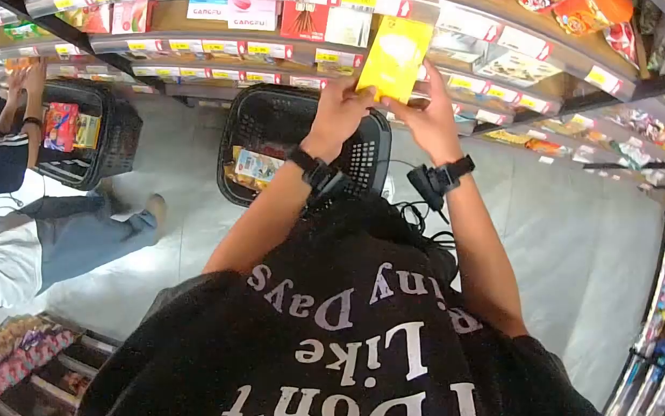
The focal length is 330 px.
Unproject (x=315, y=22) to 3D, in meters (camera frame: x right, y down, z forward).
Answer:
(-0.029, -0.341, 0.542)

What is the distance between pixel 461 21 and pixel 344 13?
24.3 centimetres

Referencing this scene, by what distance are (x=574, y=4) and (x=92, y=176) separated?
1456 millimetres

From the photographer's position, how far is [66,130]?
0.84 meters

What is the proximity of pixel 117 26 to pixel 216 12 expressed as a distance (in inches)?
9.47

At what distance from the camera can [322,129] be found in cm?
44.4

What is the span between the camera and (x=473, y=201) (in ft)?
1.37

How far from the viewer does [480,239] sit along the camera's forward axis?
404 mm

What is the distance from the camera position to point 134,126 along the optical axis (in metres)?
1.32

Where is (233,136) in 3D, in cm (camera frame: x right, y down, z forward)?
(-32.0, -22.8, 102.1)

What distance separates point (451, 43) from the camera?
594 mm

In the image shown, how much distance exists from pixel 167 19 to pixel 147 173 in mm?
1066

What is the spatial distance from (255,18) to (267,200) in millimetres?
385

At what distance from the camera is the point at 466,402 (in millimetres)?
191

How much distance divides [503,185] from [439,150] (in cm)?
139.1

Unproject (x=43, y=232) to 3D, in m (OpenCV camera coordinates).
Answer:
(-0.888, 0.097, 0.729)

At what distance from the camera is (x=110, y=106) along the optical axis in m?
1.02

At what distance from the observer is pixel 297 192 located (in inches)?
16.34
